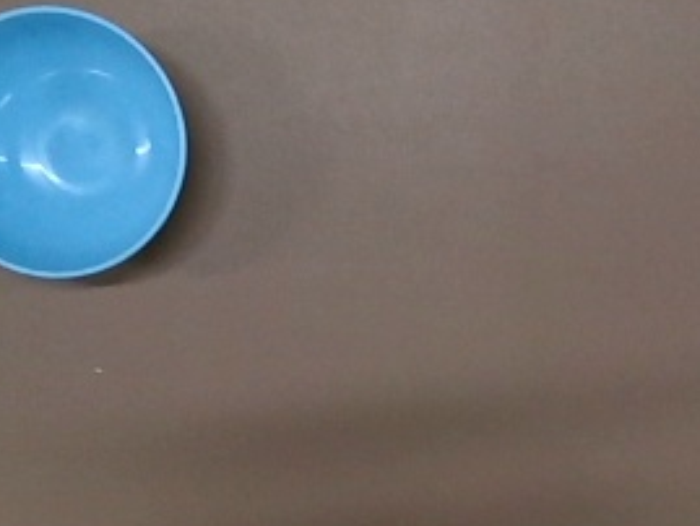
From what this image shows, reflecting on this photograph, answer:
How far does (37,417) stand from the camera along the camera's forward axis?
586mm

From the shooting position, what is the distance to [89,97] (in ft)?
1.844

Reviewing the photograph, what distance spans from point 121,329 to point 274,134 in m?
0.140

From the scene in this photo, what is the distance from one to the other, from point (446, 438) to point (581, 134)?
188 mm

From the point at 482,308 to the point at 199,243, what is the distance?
0.535 feet

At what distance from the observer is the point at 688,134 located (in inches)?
21.74

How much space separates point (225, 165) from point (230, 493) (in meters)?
0.187

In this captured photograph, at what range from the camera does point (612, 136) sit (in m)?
0.555

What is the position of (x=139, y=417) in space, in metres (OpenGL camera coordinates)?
(-0.120, -0.089, -0.582)

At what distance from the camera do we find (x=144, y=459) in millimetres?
584

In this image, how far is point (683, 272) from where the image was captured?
55.7 cm

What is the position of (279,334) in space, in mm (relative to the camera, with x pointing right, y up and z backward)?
(-39, -41, -574)

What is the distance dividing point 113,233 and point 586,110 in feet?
0.879

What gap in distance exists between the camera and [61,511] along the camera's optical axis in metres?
0.589

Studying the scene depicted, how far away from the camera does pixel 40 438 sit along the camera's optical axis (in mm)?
587

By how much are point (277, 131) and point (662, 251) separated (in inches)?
8.86

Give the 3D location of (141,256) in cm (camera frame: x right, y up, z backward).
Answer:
(-11.6, 0.3, -57.7)

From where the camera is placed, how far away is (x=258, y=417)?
0.578 meters
